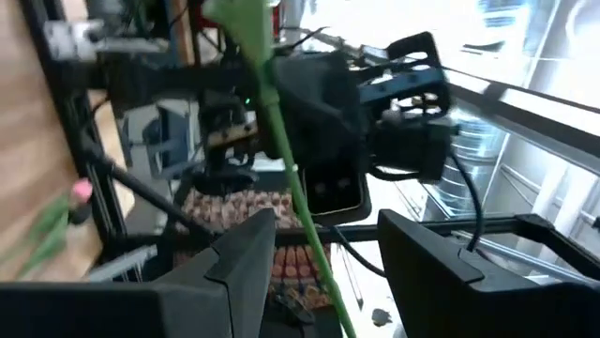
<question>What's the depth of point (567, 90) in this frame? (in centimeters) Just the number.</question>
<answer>186.5</answer>
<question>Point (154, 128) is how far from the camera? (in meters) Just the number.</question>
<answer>1.929</answer>
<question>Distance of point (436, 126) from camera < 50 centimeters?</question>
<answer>yes</answer>
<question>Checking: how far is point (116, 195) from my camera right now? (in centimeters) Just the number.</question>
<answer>67.7</answer>
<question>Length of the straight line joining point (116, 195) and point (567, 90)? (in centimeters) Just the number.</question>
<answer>244.8</answer>
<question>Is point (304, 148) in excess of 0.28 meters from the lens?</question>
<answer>no</answer>
